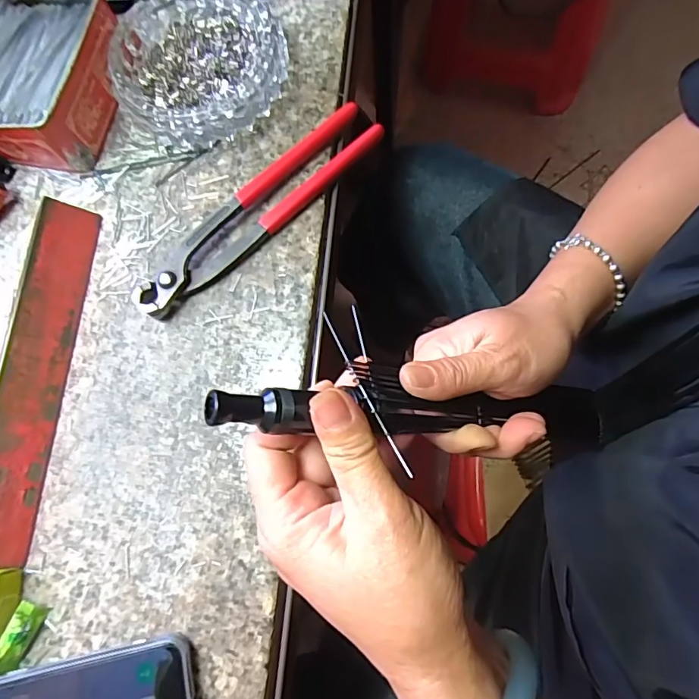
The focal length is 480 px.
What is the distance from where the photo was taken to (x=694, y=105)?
0.948 ft

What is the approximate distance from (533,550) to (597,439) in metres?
0.14

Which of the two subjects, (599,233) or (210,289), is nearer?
(599,233)

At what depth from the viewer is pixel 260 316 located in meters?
0.31

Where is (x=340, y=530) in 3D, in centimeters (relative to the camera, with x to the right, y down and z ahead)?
(-0.4, 6.8, 17.9)

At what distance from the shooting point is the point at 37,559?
0.934 ft

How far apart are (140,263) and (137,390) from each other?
0.291 ft

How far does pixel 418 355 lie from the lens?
0.25m

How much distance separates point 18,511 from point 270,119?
304mm

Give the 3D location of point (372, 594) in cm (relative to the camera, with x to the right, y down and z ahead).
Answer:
(0.8, 8.4, 16.3)

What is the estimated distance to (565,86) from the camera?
1.26 metres

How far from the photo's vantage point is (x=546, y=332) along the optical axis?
0.24m

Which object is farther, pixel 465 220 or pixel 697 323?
pixel 465 220

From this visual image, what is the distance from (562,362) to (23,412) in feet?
1.03

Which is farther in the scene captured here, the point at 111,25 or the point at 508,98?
the point at 508,98

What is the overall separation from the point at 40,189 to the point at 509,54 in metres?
1.21

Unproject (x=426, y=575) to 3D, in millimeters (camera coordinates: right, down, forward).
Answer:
(27, 78, 164)

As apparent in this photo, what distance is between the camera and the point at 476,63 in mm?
1170

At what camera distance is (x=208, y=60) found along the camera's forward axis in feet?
1.15

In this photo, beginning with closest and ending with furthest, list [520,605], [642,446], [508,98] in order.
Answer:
[642,446], [520,605], [508,98]

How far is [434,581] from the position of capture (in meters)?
0.17

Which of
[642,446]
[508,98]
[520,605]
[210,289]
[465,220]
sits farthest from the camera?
[508,98]

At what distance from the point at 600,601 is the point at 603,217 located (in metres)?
0.23
